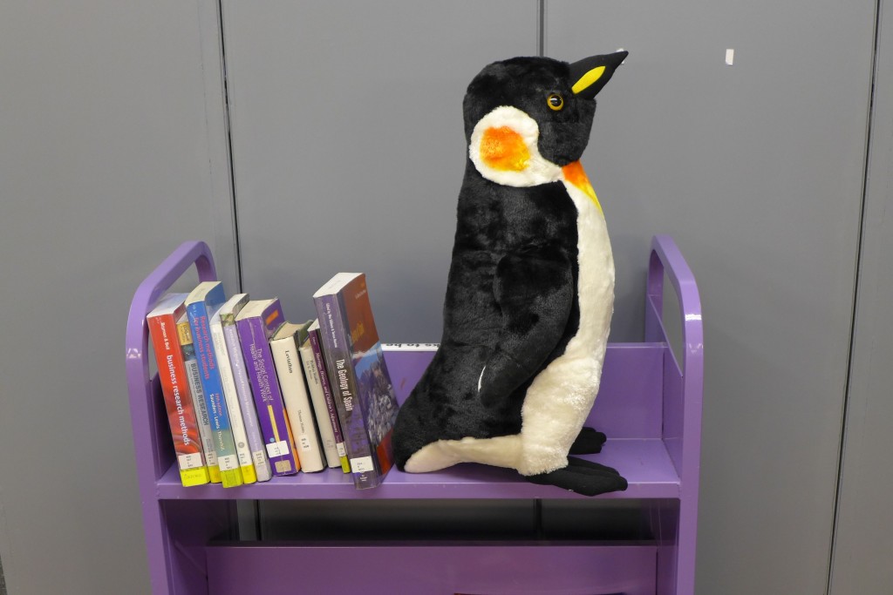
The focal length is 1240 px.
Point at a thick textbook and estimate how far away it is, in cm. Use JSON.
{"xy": [358, 376], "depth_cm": 153.4}
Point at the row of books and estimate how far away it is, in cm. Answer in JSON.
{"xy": [273, 385], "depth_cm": 155.3}
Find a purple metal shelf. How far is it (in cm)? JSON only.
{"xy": [453, 482], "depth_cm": 155.5}
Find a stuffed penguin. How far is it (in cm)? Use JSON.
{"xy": [521, 287], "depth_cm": 144.9}
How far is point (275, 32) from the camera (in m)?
1.717
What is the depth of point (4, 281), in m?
1.816
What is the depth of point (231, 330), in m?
1.540
